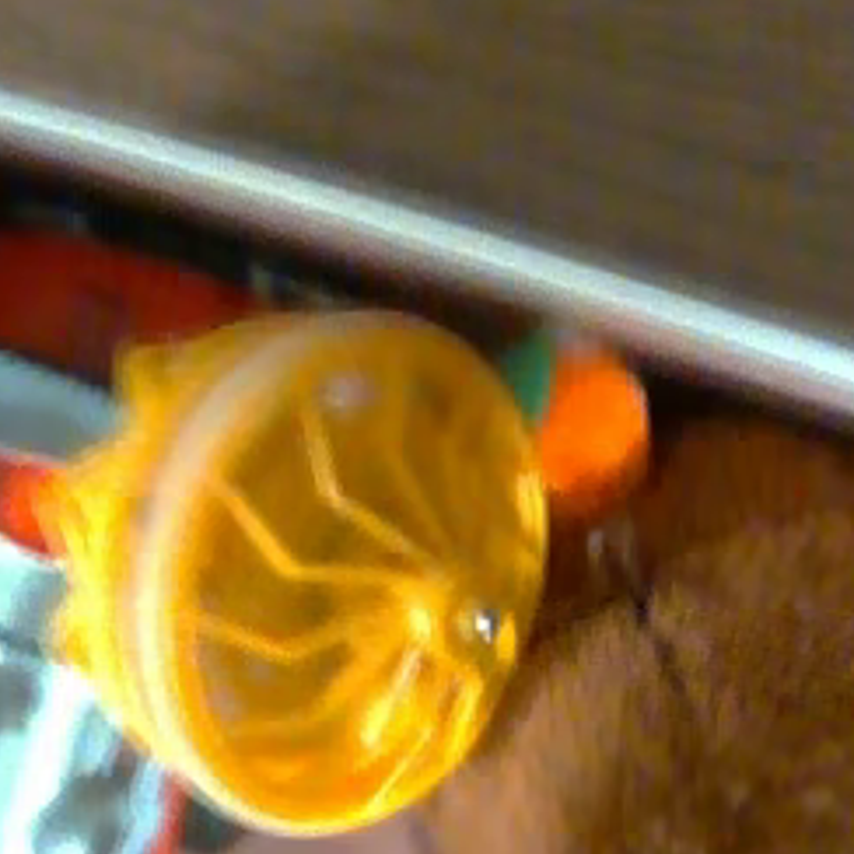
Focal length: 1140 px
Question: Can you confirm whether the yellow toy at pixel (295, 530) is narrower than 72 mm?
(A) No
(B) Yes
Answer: B

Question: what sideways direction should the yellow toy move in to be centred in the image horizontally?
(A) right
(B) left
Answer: A

